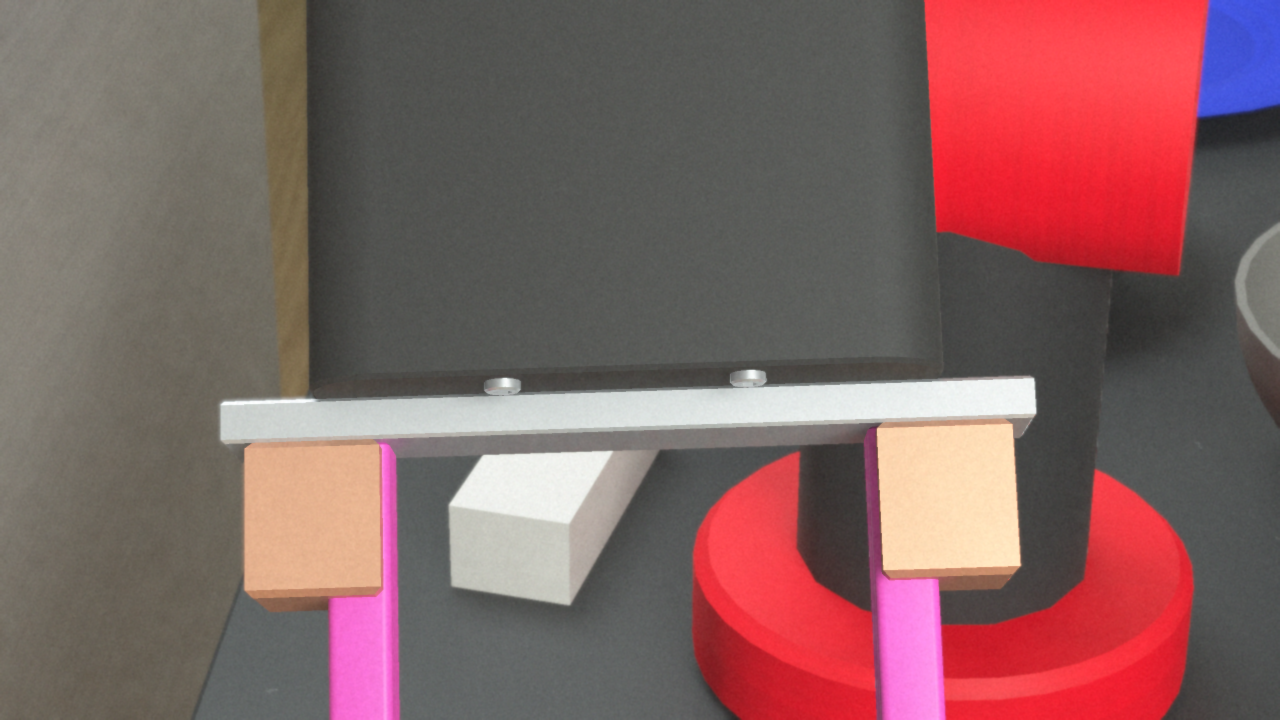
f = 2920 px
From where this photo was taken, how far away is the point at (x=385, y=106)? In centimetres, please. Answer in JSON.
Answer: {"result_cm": 40.7}
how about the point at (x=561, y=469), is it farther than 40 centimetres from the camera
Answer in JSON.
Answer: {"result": true}
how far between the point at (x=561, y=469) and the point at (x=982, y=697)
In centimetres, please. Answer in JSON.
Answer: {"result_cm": 16.9}
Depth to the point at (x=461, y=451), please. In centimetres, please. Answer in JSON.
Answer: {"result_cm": 42.4}
